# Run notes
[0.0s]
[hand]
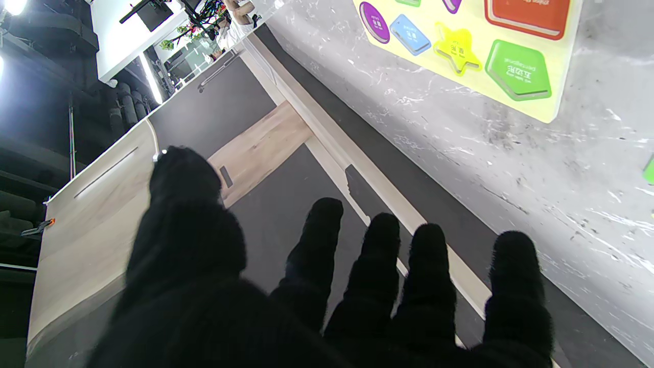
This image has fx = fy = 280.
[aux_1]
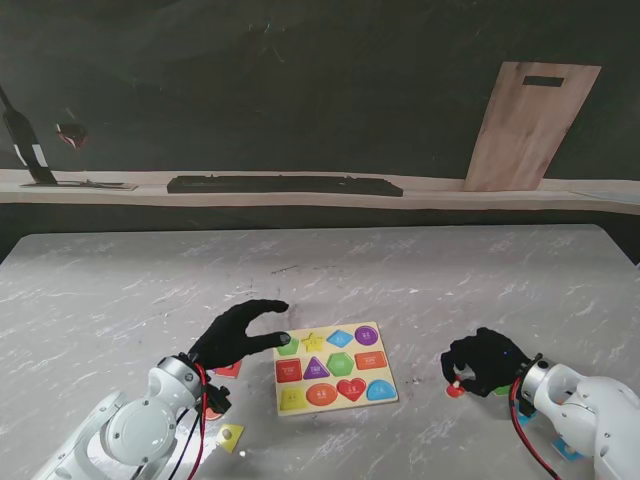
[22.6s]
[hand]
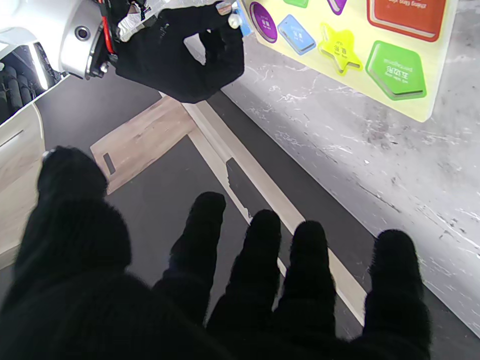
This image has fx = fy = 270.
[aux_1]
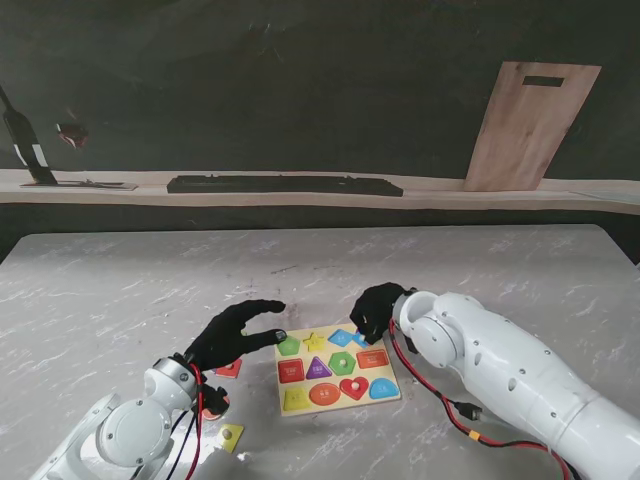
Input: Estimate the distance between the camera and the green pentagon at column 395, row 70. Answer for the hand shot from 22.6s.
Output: 19.4 centimeters
